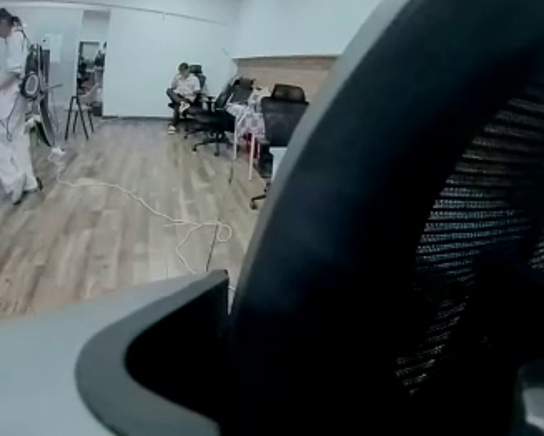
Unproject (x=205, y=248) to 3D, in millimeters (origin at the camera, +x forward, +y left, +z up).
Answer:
(1932, 480, -226)

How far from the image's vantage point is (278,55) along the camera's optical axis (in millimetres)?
2758

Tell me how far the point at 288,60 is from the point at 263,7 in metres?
1.313

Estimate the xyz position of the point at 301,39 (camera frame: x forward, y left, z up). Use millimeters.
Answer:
(2211, -206, 1850)

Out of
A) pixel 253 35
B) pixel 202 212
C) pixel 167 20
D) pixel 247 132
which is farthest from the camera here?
pixel 167 20

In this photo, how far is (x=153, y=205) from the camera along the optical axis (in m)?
2.376

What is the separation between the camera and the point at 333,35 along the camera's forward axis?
5.706 feet

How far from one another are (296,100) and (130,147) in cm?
268.3

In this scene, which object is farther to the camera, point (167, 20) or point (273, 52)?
point (167, 20)

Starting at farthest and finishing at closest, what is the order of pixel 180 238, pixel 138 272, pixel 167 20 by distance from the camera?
pixel 167 20 > pixel 180 238 > pixel 138 272

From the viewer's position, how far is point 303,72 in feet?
8.183

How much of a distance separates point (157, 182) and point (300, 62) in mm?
2075

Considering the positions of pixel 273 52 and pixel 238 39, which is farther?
pixel 238 39

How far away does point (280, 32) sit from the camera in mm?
2648

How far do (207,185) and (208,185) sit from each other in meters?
0.018

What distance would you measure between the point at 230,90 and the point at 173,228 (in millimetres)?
2837

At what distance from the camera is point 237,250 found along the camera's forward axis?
6.329ft

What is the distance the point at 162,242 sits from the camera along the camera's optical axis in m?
1.962

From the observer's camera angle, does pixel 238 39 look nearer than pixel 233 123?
No

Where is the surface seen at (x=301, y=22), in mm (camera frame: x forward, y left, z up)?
(2166, -188, 2049)

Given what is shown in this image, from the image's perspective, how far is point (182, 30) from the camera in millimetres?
4267

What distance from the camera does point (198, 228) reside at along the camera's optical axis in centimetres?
213.3

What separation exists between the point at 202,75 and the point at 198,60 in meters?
0.343
